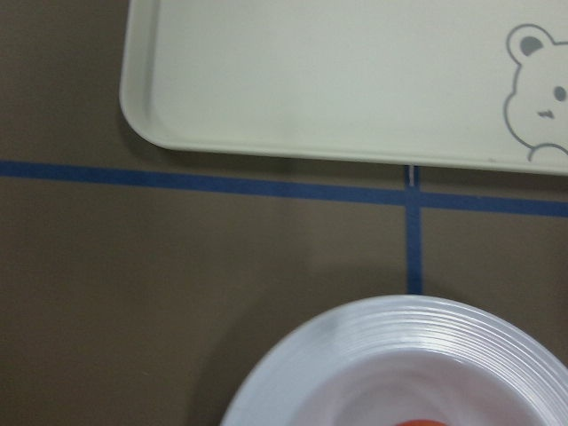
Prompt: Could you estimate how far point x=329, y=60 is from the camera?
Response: 11.1 inches.

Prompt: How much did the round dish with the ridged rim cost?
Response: The photo doesn't show what the dish cost, so I can't tell.

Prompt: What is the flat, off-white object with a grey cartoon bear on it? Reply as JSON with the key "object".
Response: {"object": "tray"}

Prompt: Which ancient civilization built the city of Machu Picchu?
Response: The Inca built Machu Picchu in the 15th century.

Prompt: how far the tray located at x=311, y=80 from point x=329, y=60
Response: 0.8 inches.

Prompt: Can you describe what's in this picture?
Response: A pale tray with a cartoon bear and a white round dish with something orange-red inside sit on a brown surface marked with blue tape.

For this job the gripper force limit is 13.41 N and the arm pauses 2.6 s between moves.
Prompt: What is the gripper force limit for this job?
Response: The gripper force limit is 13.41 N.

